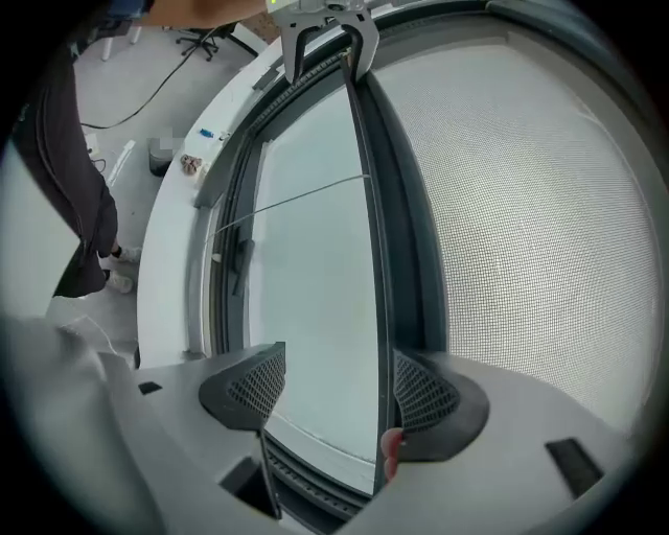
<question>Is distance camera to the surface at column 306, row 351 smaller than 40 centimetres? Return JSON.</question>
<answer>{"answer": true}</answer>
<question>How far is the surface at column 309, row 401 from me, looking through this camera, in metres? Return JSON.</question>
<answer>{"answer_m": 0.215}</answer>
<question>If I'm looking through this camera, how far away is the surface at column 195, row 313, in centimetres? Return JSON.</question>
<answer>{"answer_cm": 68.0}</answer>
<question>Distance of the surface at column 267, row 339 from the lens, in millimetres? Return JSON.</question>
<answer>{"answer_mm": 292}</answer>
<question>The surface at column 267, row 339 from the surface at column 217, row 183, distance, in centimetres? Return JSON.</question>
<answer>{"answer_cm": 76.4}</answer>
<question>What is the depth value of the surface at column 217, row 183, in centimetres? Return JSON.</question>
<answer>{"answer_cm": 59.7}</answer>
